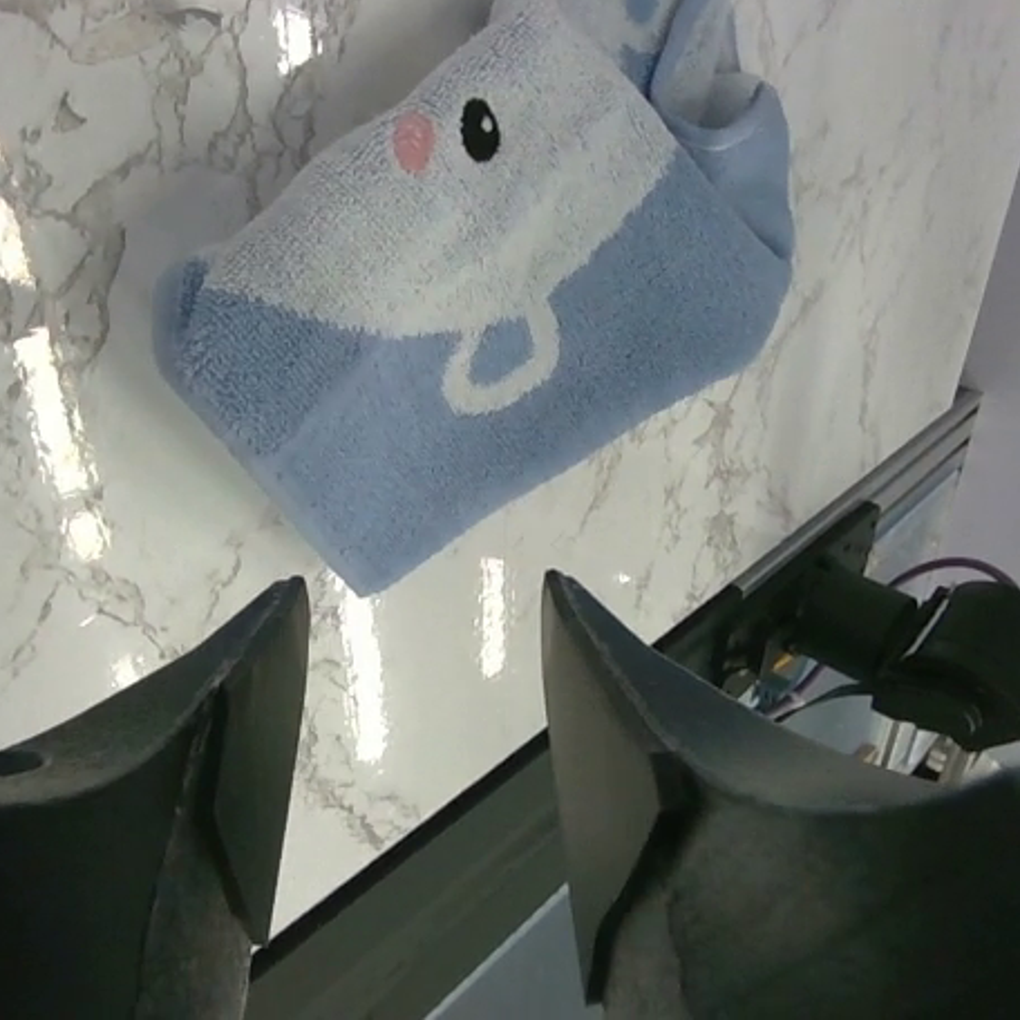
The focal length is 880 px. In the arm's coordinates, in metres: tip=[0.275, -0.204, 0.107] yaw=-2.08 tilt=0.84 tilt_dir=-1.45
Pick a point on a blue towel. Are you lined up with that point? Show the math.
Blue towel: pixel (484, 307)
Where the gripper would land, going straight down: (152, 440)
Gap right in the image ~ 0.075 m
Gap up in the image ~ 0.028 m
Image right, in the arm's axes = (cos(yaw), sin(yaw)) = (cos(-2.08), sin(-2.08)) = (-0.487, -0.873)
Image up, in the arm's axes = (-sin(yaw), cos(yaw)) = (0.873, -0.487)
Move = gap right * image right + gap up * image up = 0.075 * (-0.487, -0.873) + 0.028 * (0.873, -0.487) = (-0.012, -0.079) m
Target = tip + move = (0.275, -0.204) + (-0.012, -0.079) = (0.263, -0.283) m
Distance to move = sqrt((-0.012)**2 + (-0.079)**2) = 0.080 m
Lined up (within 0.02 m)? 0.080 >= 0.02, so no
